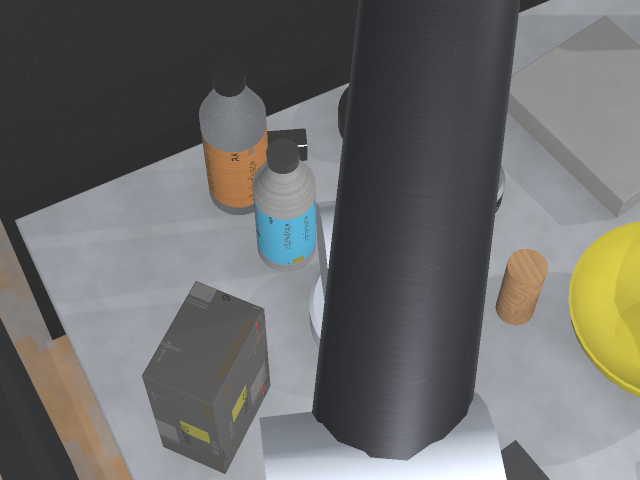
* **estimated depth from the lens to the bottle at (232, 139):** 115.2 cm
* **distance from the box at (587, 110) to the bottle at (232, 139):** 39.4 cm
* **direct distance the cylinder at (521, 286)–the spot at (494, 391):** 10.8 cm
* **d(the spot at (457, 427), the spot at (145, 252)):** 67.9 cm
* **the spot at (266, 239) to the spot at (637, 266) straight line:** 36.7 cm
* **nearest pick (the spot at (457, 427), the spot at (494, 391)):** the spot at (457, 427)
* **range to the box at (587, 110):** 129.6 cm
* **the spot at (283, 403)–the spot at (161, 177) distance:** 28.7 cm
